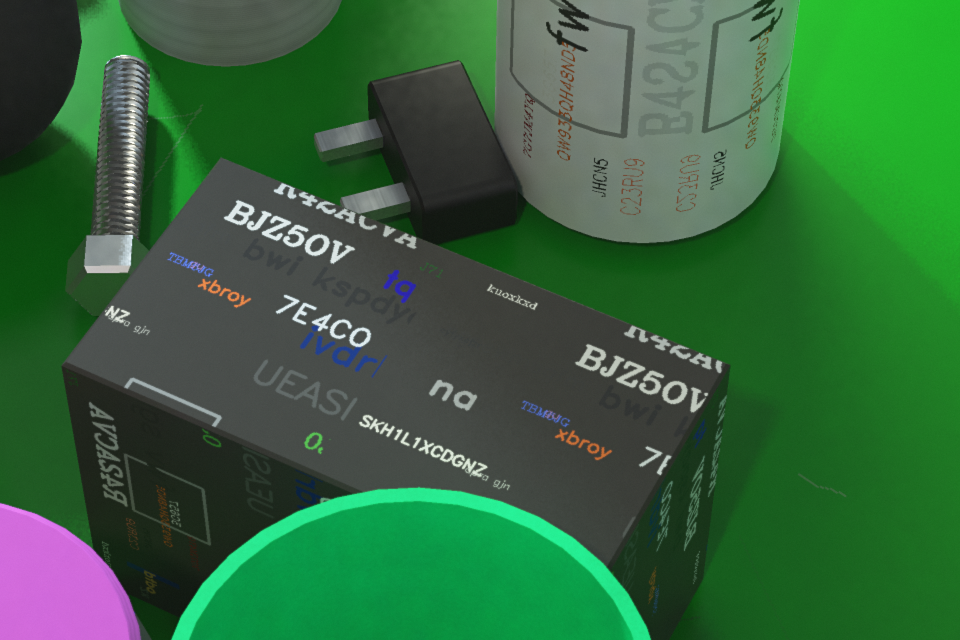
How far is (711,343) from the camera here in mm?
682

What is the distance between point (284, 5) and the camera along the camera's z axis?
2.379 feet

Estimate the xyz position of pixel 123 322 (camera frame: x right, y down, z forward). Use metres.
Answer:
(-0.072, 0.001, 0.582)

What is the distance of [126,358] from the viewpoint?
1.890 feet

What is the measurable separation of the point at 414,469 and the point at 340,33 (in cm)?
21.2

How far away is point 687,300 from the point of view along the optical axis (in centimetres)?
69.0

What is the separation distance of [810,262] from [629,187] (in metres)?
0.052

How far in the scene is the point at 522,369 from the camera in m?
0.575

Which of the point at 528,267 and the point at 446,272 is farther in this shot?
the point at 528,267

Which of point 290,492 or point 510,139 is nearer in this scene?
point 290,492

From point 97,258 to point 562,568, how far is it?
18.8 cm

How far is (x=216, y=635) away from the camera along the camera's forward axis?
0.524 metres

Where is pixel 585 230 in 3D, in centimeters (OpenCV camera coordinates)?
(2.6, -2.2, 69.4)

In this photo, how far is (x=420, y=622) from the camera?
55.5cm

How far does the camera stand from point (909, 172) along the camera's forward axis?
0.716 meters

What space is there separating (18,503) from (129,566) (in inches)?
1.58

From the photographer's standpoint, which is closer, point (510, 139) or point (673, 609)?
point (673, 609)
